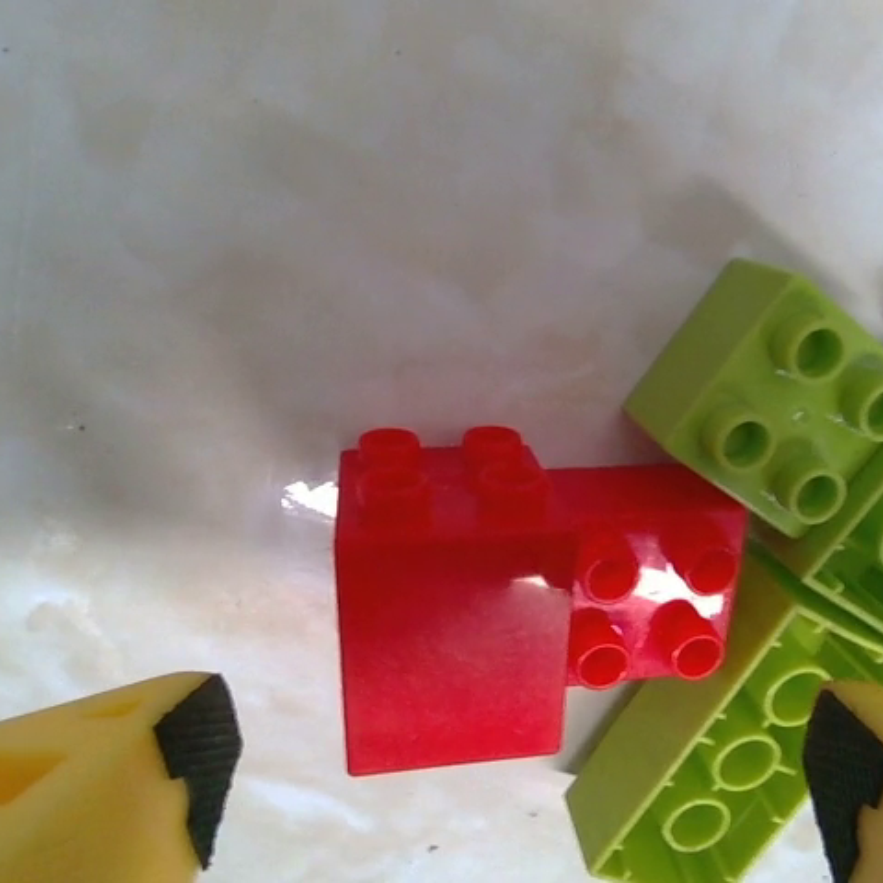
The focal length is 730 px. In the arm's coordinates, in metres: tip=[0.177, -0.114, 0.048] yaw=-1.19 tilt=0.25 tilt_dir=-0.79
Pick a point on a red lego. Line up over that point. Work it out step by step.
Red lego: at (460, 626)
Where the gripper would land: (500, 659)
Offset right in the picture ≈ -0.006 m
Offset up in the picture ≈ 0.007 m
Picture right, in the arm's axes = (cos(yaw), sin(yaw)) = (cos(-1.19), sin(-1.19)) = (0.372, -0.928)
Picture up, in the arm's axes = (-sin(yaw), cos(yaw)) = (0.928, 0.372)
Move = offset right × picture right + offset up × picture up = -0.006 × (0.372, -0.928) + 0.007 × (0.928, 0.372) = (0.004, 0.008) m
Target = tip + move = (0.177, -0.114) + (0.004, 0.008) = (0.181, -0.106) m
Distance to move = √(0.004² + 0.008²) = 0.009 m
Lined up before moving (within 0.02 m)? 0.009 < 0.02, so yes
